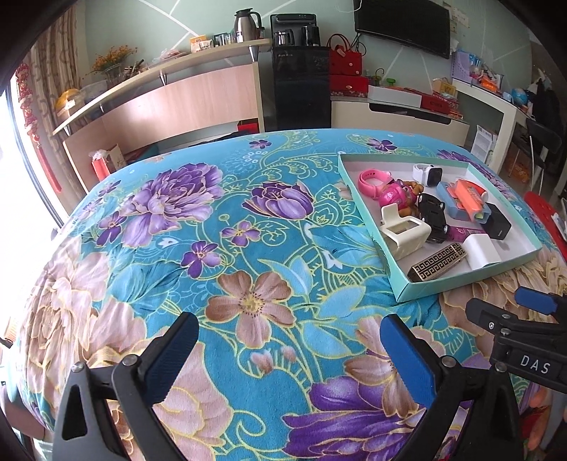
Prompt: Could you check if the point at (170, 315) is closer to the camera than 28 cm? Reply YES or NO.
Response: YES

Prompt: If I'm looking through this camera, how far away is the point at (371, 143)?
Response: about 38.9 cm

Prompt: The point at (201, 105) vs the point at (209, 195), which is nearer the lens?
Response: the point at (209, 195)

Prompt: Which is closer: the point at (251, 99), the point at (358, 428)?
Response: the point at (358, 428)

